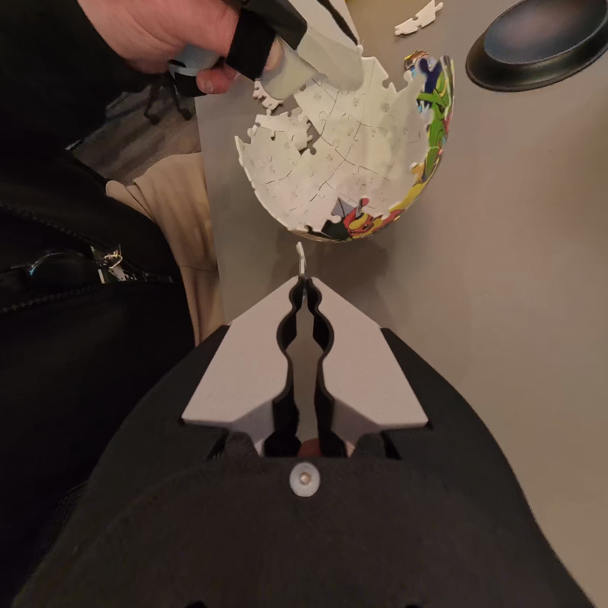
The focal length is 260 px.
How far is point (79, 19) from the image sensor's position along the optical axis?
0.481 ft

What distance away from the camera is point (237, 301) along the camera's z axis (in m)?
0.24

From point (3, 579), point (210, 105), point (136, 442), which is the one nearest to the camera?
point (136, 442)

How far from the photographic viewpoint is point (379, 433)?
0.06 meters

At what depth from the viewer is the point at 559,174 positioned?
167 mm

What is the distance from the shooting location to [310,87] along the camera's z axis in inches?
7.54

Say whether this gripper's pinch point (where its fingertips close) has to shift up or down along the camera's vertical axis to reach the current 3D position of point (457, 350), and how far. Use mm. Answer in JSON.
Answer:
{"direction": "down", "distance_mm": 44}

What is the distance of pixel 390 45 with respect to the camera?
0.26 meters

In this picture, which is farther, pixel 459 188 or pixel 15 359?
pixel 459 188

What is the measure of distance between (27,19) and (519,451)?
14.19 inches

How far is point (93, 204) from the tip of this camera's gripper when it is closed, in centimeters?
21.3

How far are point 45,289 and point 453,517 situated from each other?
0.800 ft

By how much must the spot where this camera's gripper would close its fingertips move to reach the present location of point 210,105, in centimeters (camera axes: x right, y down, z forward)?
(-13.7, -27.4, 21.8)

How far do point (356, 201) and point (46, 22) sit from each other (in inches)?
8.41

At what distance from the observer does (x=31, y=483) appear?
15.5 centimetres

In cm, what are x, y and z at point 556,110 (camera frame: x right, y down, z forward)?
(17.8, -13.7, 18.0)

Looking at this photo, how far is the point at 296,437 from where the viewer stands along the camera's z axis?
0.18 meters

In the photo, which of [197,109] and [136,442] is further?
[197,109]

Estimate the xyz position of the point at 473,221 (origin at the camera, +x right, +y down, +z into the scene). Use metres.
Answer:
(0.119, -0.058, 0.179)

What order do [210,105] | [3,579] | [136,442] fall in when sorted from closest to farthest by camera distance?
[136,442], [3,579], [210,105]

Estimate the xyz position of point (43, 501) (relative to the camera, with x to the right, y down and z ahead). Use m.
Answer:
(-0.162, 0.123, 0.158)

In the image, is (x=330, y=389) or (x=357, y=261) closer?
(x=330, y=389)

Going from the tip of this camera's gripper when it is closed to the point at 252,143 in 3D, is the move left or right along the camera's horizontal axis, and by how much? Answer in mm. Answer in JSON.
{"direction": "left", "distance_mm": 37}

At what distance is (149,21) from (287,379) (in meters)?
0.21

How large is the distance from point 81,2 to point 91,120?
0.09 m

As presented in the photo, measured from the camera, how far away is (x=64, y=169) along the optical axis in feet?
0.75

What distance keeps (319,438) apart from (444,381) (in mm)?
126
